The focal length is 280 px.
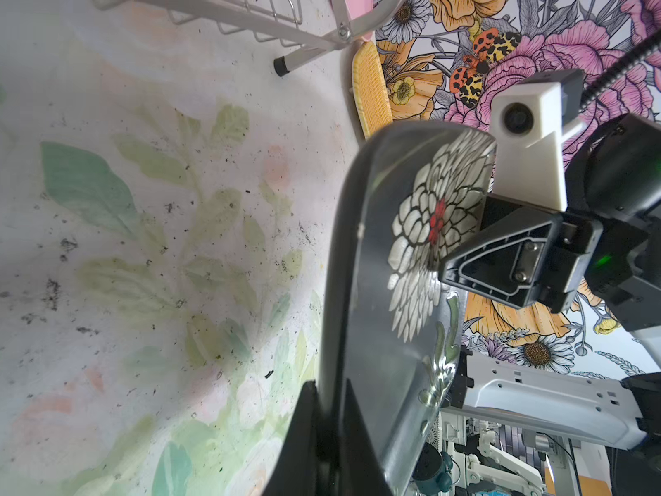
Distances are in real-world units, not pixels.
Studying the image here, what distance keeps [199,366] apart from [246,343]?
4.5 cm

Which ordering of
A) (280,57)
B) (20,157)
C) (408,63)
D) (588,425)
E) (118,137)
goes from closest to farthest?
(20,157), (118,137), (280,57), (588,425), (408,63)

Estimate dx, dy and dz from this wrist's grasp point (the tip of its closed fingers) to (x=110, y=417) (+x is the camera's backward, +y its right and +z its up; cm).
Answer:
(-4.9, -11.1, -3.3)

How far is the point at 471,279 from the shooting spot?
18.5 centimetres

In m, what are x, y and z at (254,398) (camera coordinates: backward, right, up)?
(-0.238, -0.064, -0.118)

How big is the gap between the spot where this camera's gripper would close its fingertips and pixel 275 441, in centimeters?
20.8

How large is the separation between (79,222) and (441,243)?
192mm

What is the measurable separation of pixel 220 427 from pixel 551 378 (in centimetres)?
44.0

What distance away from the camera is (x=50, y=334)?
4.91 inches

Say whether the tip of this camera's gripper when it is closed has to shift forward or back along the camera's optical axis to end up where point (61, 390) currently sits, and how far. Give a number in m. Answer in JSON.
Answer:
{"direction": "forward", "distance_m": 0.032}

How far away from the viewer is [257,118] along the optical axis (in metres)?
0.256

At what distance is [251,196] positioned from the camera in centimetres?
24.3

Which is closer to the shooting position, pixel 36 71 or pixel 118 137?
pixel 36 71

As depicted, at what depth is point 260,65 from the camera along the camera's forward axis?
0.262 metres

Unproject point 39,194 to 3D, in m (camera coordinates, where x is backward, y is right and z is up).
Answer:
(-0.122, -0.130, 0.022)

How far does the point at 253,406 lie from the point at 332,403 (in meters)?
0.192

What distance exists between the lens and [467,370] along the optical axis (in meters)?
0.418

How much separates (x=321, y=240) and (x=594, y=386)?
1.359 ft

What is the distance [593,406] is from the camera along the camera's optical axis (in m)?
0.369

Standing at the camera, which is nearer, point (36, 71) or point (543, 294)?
point (36, 71)

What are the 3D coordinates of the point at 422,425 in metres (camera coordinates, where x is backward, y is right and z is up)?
(-0.193, 0.062, -0.112)

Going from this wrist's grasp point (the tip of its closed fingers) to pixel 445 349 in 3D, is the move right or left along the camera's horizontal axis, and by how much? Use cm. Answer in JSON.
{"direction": "right", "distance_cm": 8.8}

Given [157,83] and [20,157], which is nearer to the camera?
[20,157]

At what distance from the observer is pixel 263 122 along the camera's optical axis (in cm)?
26.3

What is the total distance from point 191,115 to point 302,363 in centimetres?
24.2

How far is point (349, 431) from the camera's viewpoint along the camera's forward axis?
0.072 metres

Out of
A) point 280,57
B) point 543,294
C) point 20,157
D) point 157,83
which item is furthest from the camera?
point 280,57
